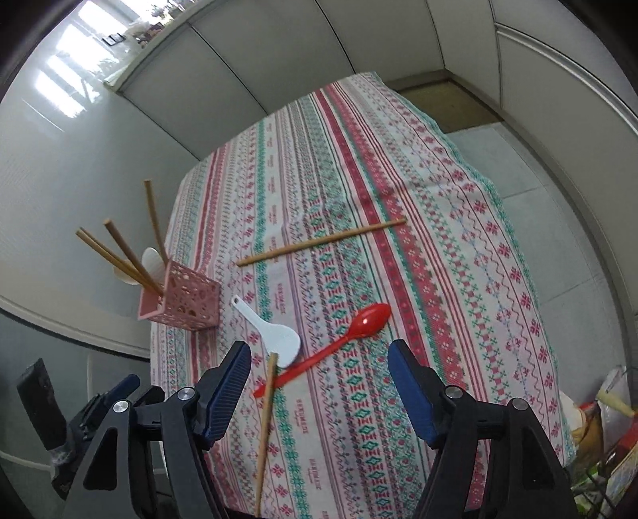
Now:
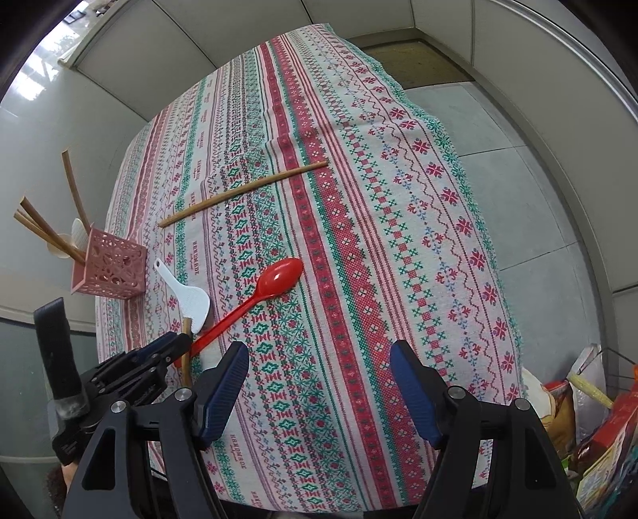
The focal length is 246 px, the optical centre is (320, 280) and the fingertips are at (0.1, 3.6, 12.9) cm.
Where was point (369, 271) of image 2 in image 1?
[446, 314]
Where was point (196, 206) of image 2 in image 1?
[279, 250]
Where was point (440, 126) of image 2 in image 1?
[494, 188]
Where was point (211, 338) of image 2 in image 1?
[299, 372]
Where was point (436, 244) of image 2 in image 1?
[495, 290]
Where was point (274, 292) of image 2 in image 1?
[365, 332]
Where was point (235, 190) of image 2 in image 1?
[321, 239]
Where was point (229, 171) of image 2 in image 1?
[312, 220]
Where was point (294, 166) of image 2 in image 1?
[375, 221]
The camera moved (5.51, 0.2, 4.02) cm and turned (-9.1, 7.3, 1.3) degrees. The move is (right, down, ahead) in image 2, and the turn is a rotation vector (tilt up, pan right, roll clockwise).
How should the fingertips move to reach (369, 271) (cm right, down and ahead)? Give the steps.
Same point in image 1: (446, 314)
Lens distortion: too large to triangulate
Depth by eye: about 19.2 cm
Right of the camera = (x - centre x) * depth / focal length = (369 - 320) * 19.2 / 246 = 3.8 cm
Down from the camera = (y - centre y) * depth / focal length = (271 - 280) * 19.2 / 246 = -0.7 cm
Offset = (right, down, depth) - fingertips = (3.8, -0.7, 19.2) - (0.1, 3.6, 12.9) = (3.7, -4.3, 6.3) cm
Between the fingers? no
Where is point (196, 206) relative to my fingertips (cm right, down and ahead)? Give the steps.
Same point in image 1: (279, 250)
Lens distortion: too large to triangulate
Depth by eye: about 26.2 cm
Right of the camera: about -15.0 cm
Down from the camera: about -9.0 cm
Offset = (right, down, depth) - fingertips = (-15.0, -9.0, 26.2) - (0.1, 3.6, 12.9) = (-15.1, -12.6, 13.3) cm
Between the fingers? no
